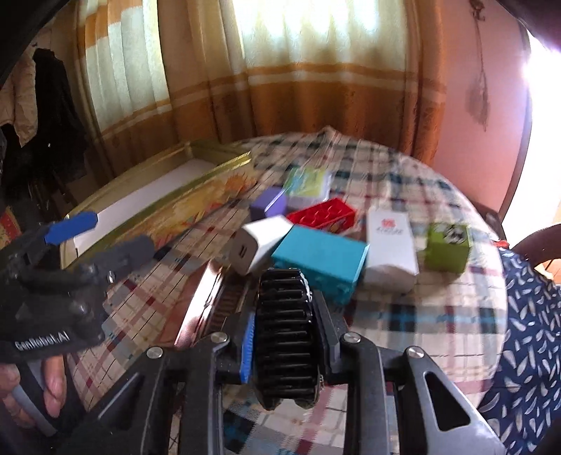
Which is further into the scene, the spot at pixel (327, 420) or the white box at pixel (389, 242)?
The white box at pixel (389, 242), by depth.
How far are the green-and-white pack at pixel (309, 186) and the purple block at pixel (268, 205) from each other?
Somewhere around 7 cm.
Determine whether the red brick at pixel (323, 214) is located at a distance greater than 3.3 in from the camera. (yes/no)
Yes.
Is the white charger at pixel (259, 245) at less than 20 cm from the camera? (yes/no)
Yes.
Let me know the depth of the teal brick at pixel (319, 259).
Looks like 15 cm.
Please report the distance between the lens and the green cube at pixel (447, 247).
Its depth is about 14 cm.
